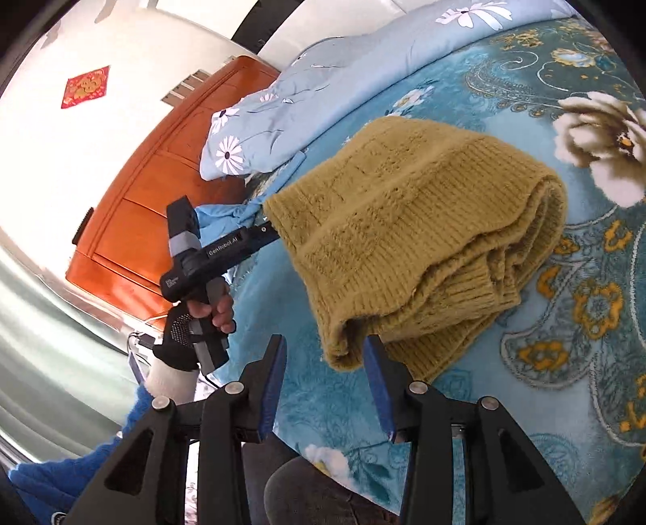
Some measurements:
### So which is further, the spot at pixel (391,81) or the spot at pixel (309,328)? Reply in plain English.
That would be the spot at pixel (391,81).

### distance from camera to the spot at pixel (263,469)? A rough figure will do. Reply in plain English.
24 cm or so.

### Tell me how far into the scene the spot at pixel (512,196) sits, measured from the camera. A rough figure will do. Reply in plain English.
It's roughly 10 cm from the lens.

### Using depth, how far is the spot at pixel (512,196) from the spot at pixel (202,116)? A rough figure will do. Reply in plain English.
Best guess: 140 cm.

